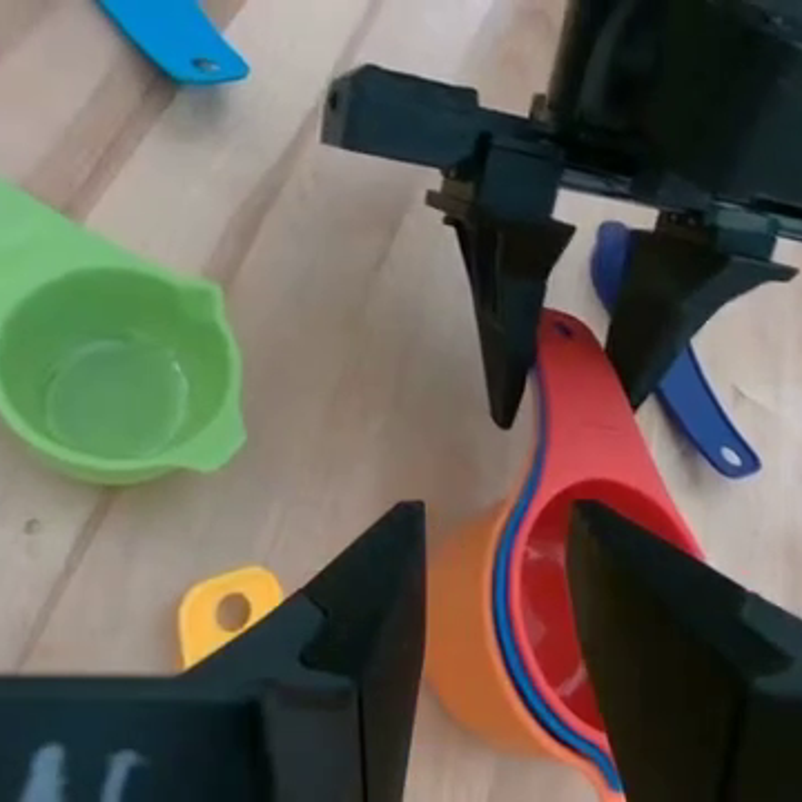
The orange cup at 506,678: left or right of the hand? Right, that's it.
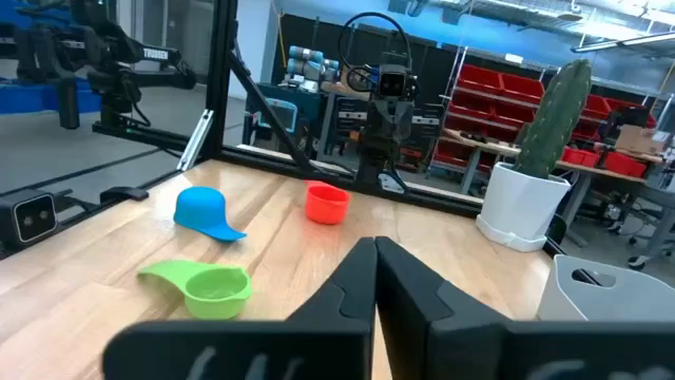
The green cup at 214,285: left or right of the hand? Left, that's it.
